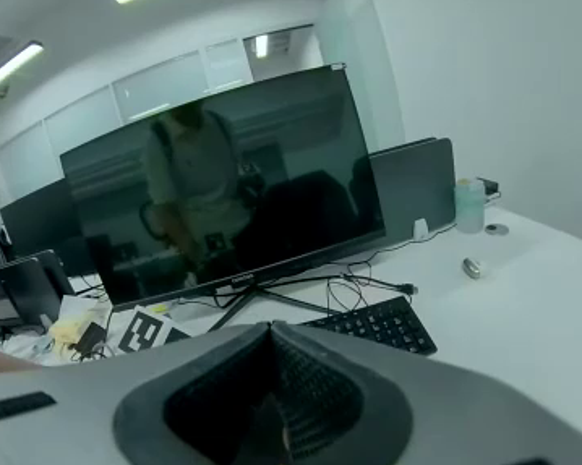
Taking the spot at pixel (114, 167) as the reference, how far behind it is the spot at pixel (91, 7) in depth? Give it in cm. Just the number. Answer: 124.1
Is the spot at pixel (242, 136) farther from the camera than the spot at pixel (394, 196)? Reply YES or NO. Answer: NO
At what distance from the camera does the spot at pixel (231, 183) appear? Give it in cm. Just the number. Answer: 43.1
